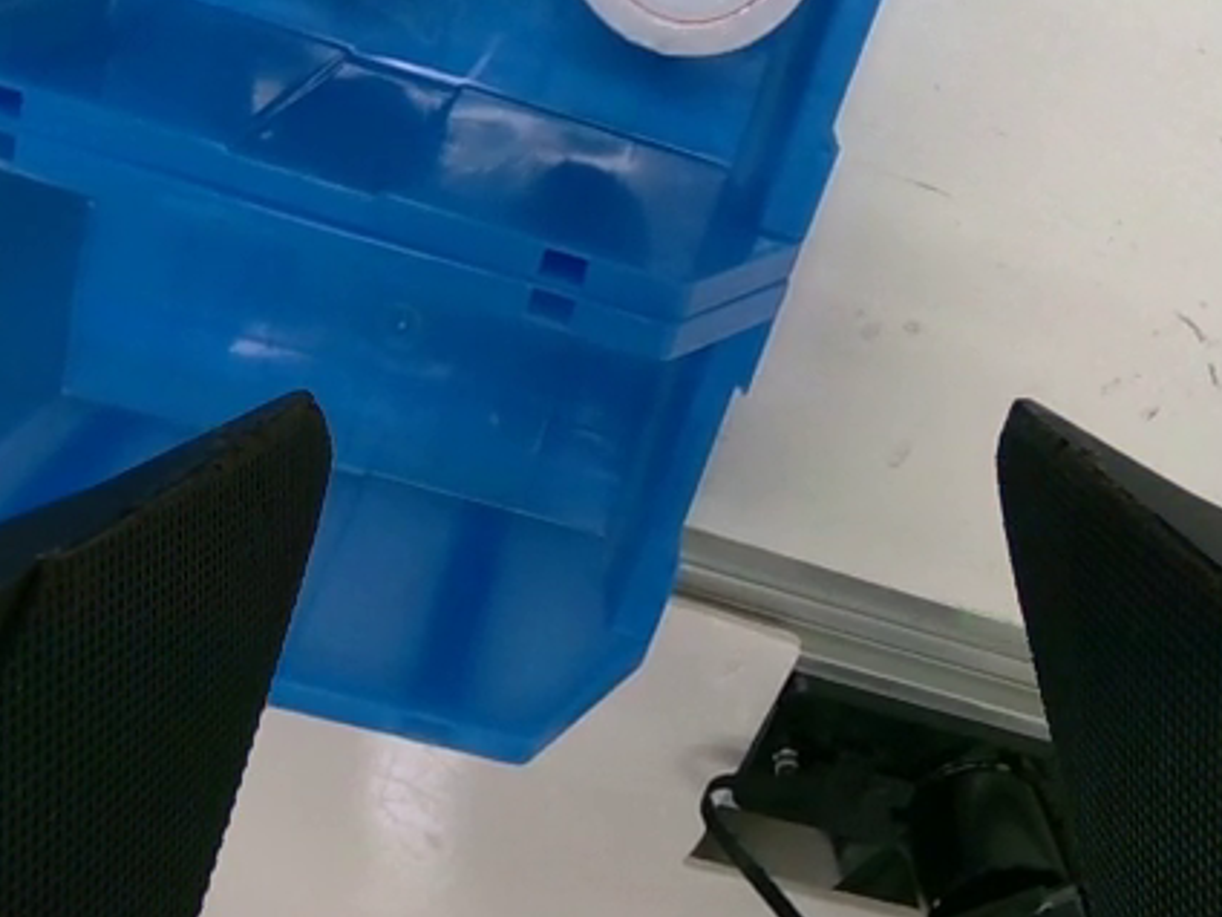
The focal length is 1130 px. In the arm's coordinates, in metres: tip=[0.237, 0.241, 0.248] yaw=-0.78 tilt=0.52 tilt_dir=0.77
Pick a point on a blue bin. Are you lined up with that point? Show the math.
Blue bin: at (171, 188)
Going straight down, the gripper lands at: (680, 93)
Gap right in the image ≈ -0.119 m
Gap up in the image ≈ -0.002 m
Image right, in the arm's axes = (cos(yaw), sin(yaw)) = (cos(-0.78), sin(-0.78)) = (0.711, -0.703)
Image up, in the arm's axes = (-sin(yaw), cos(yaw)) = (0.703, 0.711)
Move = gap right × image right + gap up × image up = -0.119 × (0.711, -0.703) + (-0.002) × (0.703, 0.711) = (-0.086, 0.082) m
New position = tip + move = (0.237, 0.241) + (-0.086, 0.082) = (0.151, 0.323) m
Length of the move = √((-0.086)² + 0.082²) = 0.119 m
Lined up (within 0.02 m)? 0.119 ≥ 0.02, so no
